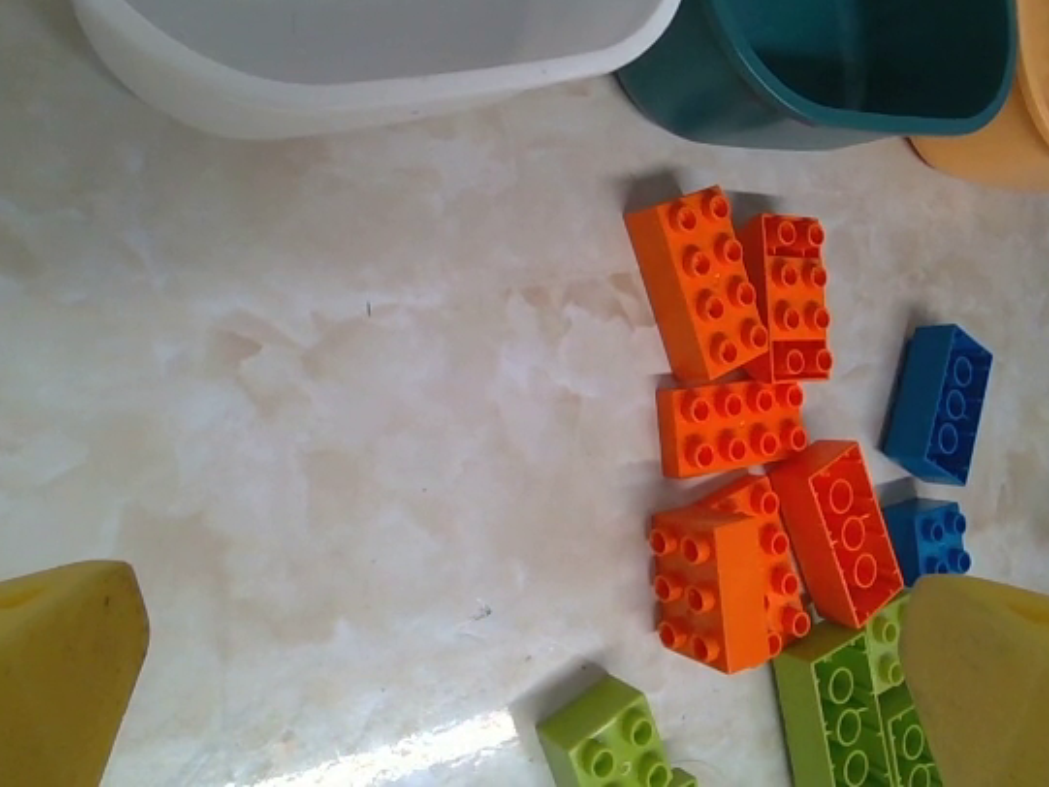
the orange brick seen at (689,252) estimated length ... 6.3 cm
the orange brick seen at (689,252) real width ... 3.5 cm
